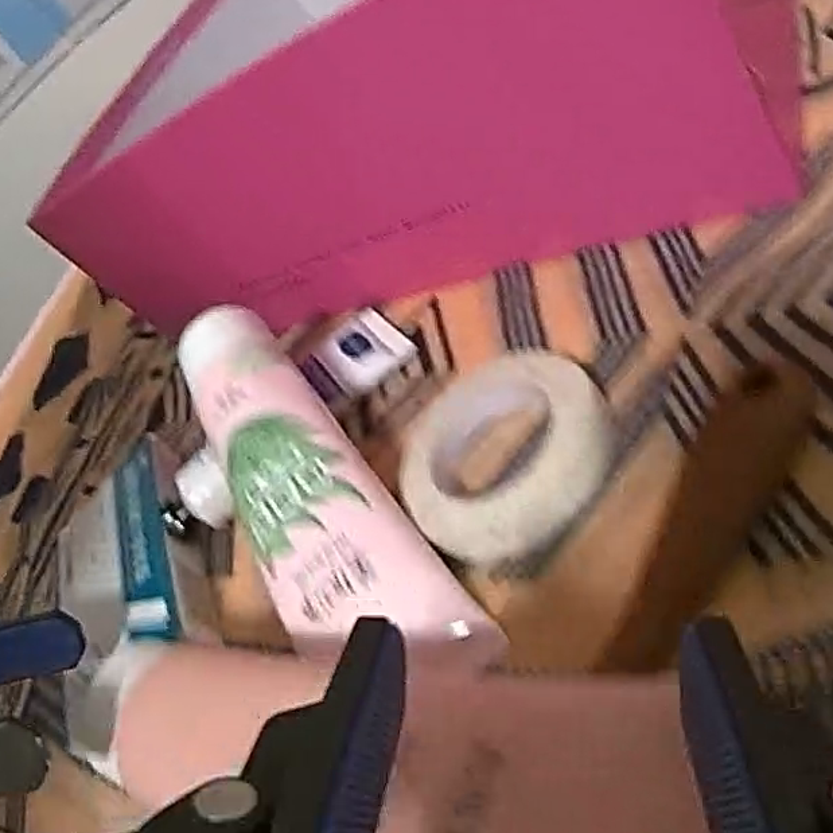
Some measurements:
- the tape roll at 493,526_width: 6 centimetres
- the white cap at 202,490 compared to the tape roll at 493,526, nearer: the tape roll
